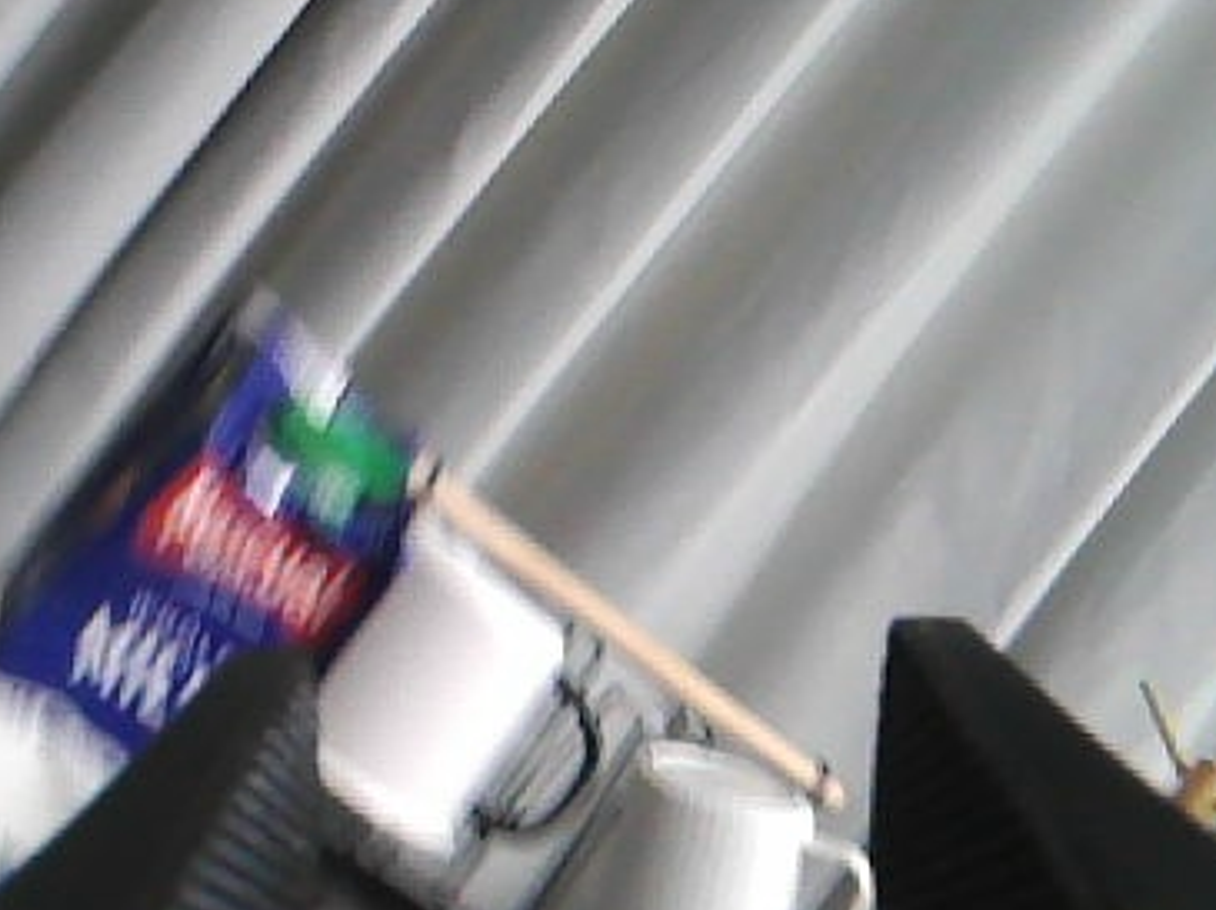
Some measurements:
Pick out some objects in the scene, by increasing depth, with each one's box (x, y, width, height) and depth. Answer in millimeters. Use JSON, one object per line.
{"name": "white mug", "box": [320, 517, 243, 340], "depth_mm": 589}
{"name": "wooden stick", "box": [416, 467, 430, 343], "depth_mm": 678}

